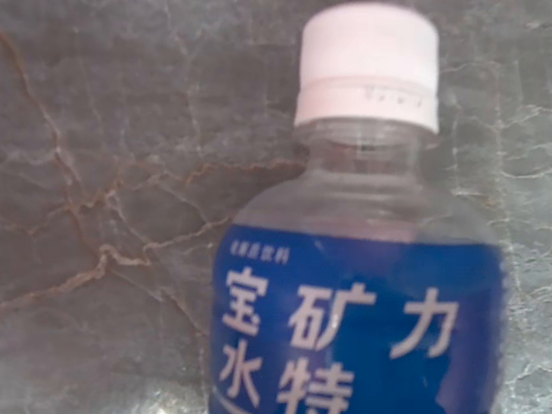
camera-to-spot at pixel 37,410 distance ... 13 cm
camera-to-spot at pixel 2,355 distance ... 13 cm
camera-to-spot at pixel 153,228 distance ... 13 cm
